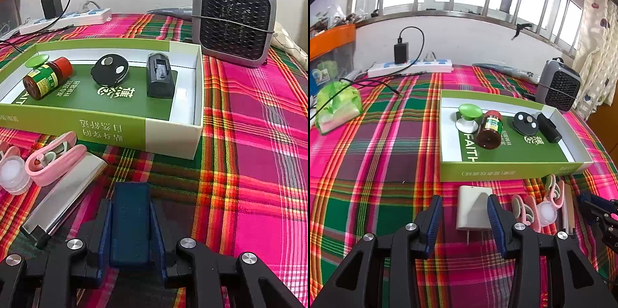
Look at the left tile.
Estimate the distance between the camera and the silver bar near 67,196. about 12.2 centimeters
Which is nearer to the camera, would you say: the grey fan heater near 234,20 or the spot at pixel 230,169? the spot at pixel 230,169
delta depth the spot at pixel 126,155 vs the spot at pixel 24,291? about 10.4 centimeters
Can you tell how far the spot at pixel 94,113 is from the camera? about 13.3 centimeters
